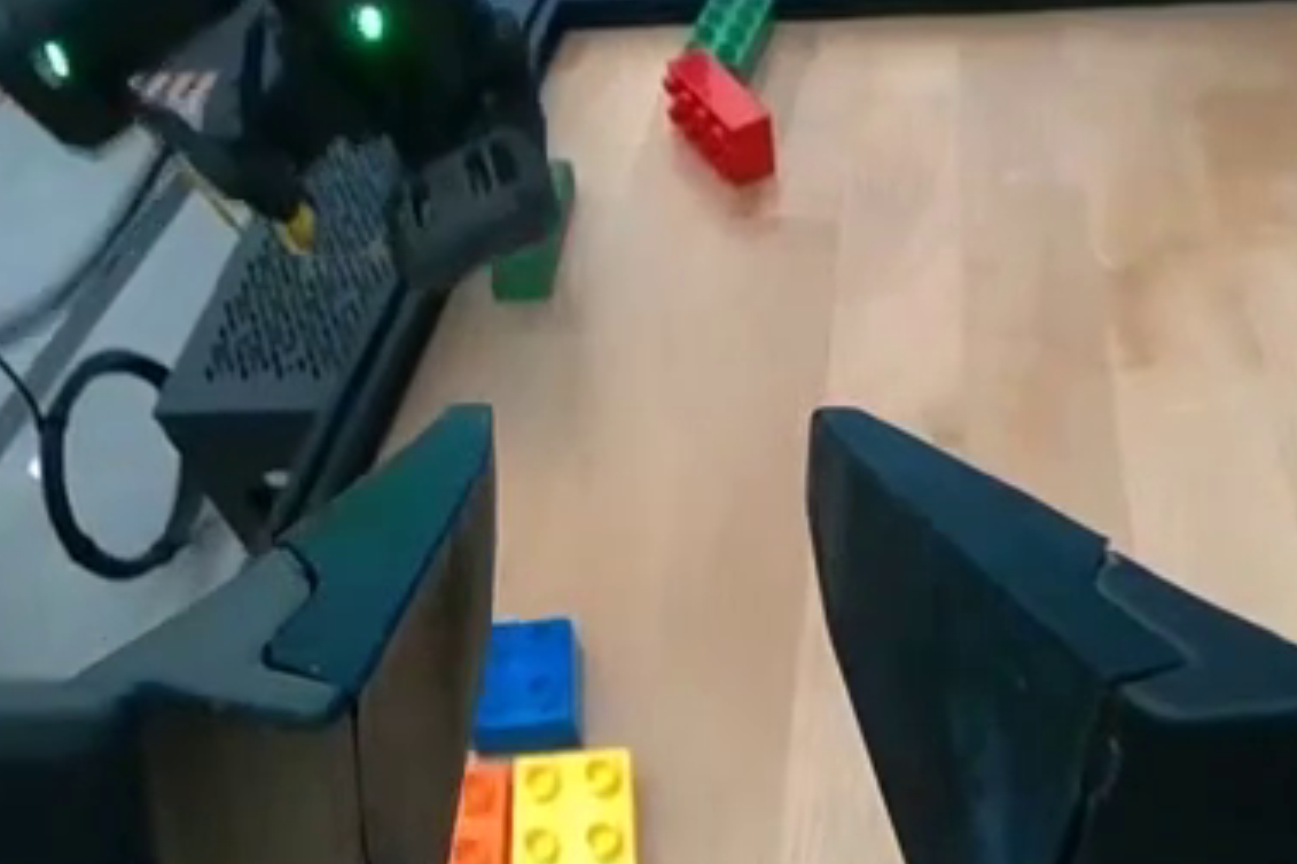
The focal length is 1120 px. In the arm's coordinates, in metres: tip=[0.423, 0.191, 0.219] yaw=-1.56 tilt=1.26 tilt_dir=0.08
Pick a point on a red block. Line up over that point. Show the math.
Red block: pixel (720, 115)
Going straight down, the gripper lands: below the picture
Gap right in the picture ≈ 0.025 m
Gap up in the picture ≈ 0.341 m
Picture right, in the arm's axes = (cos(yaw), sin(yaw)) = (cos(-1.56), sin(-1.56)) = (0.011, -1.000)
Picture up, in the arm's axes = (-sin(yaw), cos(yaw)) = (1.000, 0.011)
Move = gap right · picture right + gap up · picture up = 0.025 · (0.011, -1.000) + 0.341 · (1.000, 0.011) = (0.341, -0.021) m
Target = tip + move = (0.423, 0.191) + (0.341, -0.021) = (0.764, 0.170) m
Distance to move = √(0.341² + (-0.021)²) = 0.342 m
Lined up before moving (within 0.02 m)? 0.342 ≥ 0.02, so no
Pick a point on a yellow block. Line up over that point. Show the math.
Yellow block: pixel (572, 820)
Going straight down, the gripper lands: below the picture
Gap right in the picture ≈ -0.049 m
Gap up in the picture ≈ 0.063 m
Picture right, in the arm's axes = (cos(yaw), sin(yaw)) = (cos(-1.56), sin(-1.56)) = (0.011, -1.000)
Picture up, in the arm's axes = (-sin(yaw), cos(yaw)) = (1.000, 0.011)
Move = gap right · picture right + gap up · picture up = -0.049 · (0.011, -1.000) + 0.063 · (1.000, 0.011) = (0.062, 0.050) m
Target = tip + move = (0.423, 0.191) + (0.062, 0.050) = (0.485, 0.241) m
Distance to move = √(0.062² + 0.050²) = 0.080 m
Lined up before moving (within 0.02 m)? 0.080 ≥ 0.02, so no
